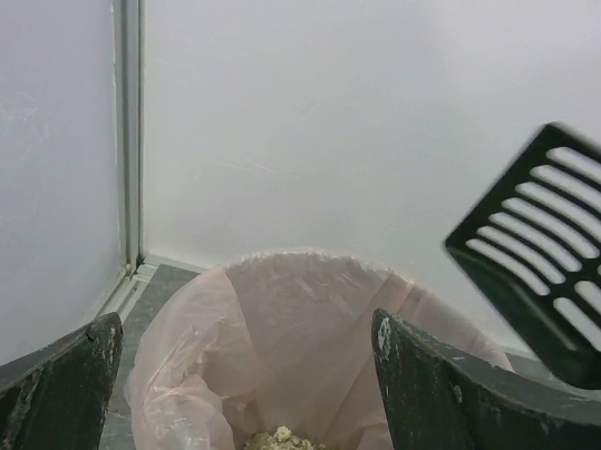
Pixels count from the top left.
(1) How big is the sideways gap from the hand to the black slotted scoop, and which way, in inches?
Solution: right 6
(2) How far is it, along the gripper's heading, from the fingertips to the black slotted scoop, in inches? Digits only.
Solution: 3
